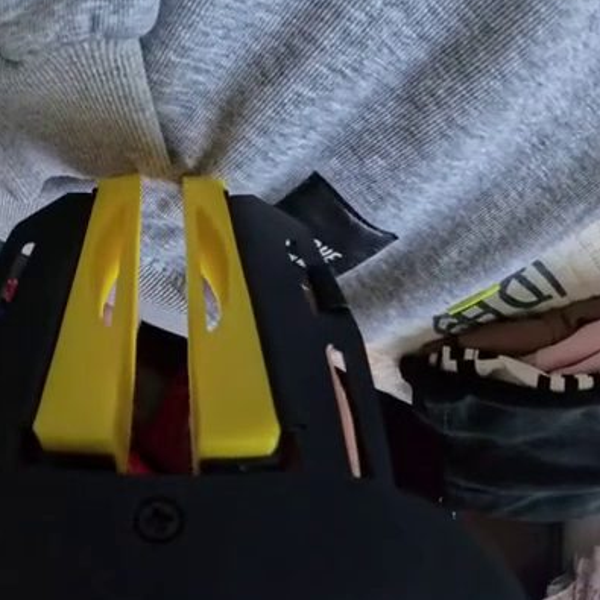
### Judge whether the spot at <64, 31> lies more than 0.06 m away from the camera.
Yes

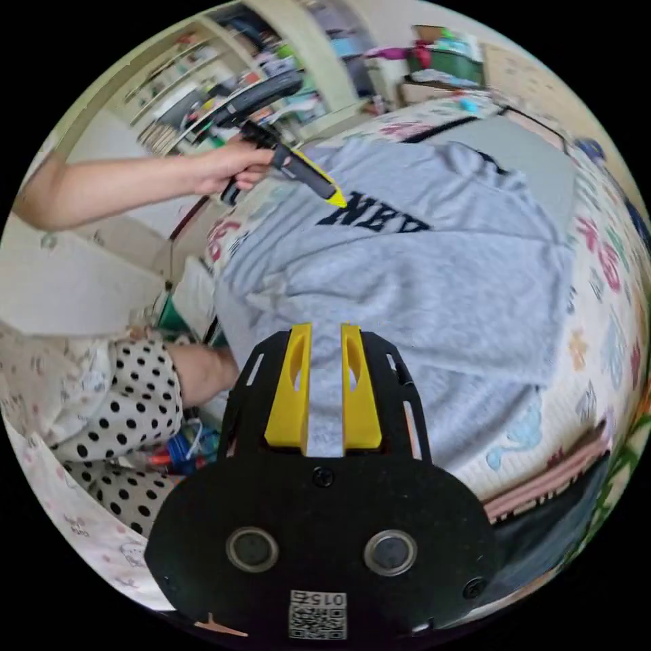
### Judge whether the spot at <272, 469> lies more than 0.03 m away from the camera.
Yes

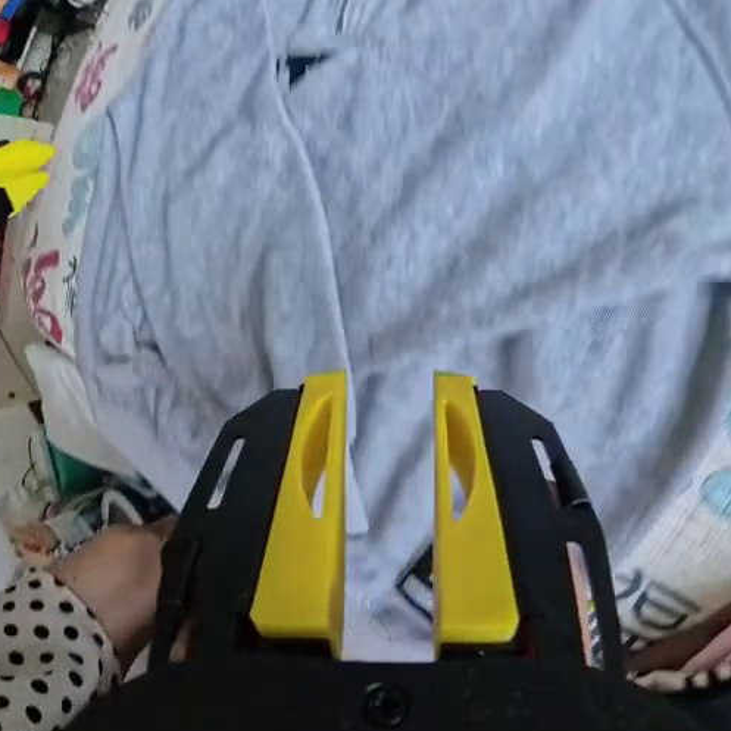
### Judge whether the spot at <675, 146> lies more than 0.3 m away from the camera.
No

